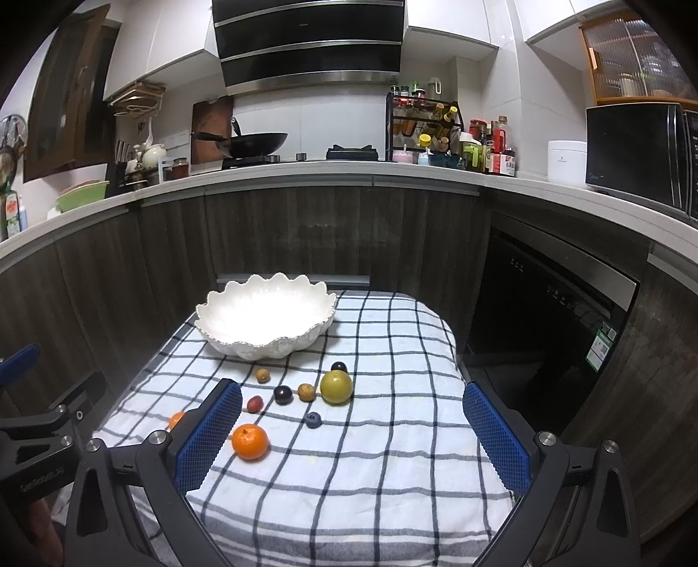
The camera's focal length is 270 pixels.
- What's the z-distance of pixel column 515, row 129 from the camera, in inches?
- 29.0in
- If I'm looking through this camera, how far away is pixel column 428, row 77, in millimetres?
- 958mm
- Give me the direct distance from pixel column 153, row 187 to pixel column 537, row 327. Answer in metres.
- 1.328m
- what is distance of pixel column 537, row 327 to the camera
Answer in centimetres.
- 53.9cm
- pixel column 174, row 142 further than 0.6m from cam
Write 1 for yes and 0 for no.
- 1
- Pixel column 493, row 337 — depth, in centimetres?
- 78.3cm
